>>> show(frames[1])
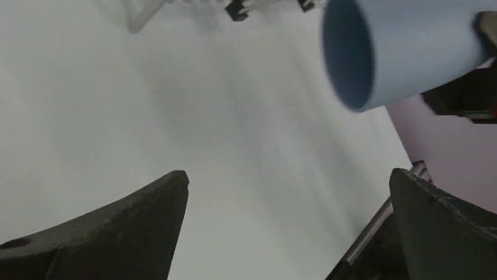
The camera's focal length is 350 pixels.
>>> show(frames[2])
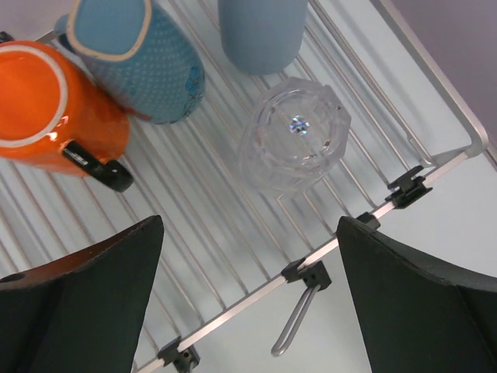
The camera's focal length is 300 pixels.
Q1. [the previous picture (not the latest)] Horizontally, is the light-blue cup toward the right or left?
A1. right

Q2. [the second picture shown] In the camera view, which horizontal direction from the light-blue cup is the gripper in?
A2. right

